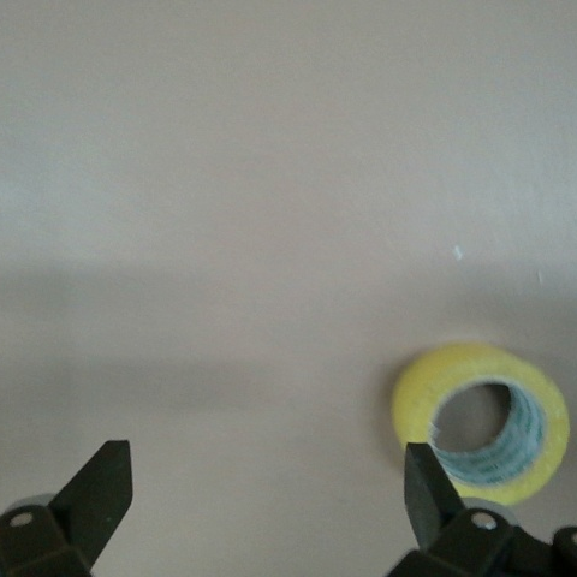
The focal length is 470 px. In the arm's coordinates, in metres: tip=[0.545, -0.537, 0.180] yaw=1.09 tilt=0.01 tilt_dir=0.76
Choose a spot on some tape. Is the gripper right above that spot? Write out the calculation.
Tape: at (507, 469)
Where the gripper would land: (281, 353)
Offset right in the image ≈ 0.160 m
Offset up in the image ≈ -0.082 m
Image right, in the arm's axes = (cos(yaw), sin(yaw)) = (cos(1.09), sin(1.09)) = (0.462, 0.887)
Image up, in the arm's axes = (-sin(yaw), cos(yaw)) = (-0.887, 0.462)
Move = offset right × image right + offset up × image up = 0.160 × (0.462, 0.887) + (-0.082) × (-0.887, 0.462) = (0.147, 0.104) m
Goal = tip + move = (0.545, -0.537) + (0.147, 0.104) = (0.692, -0.433) m
Distance to move = √(0.147² + 0.104²) = 0.180 m
Lined up (within 0.02 m)? 0.180 ≥ 0.02, so no
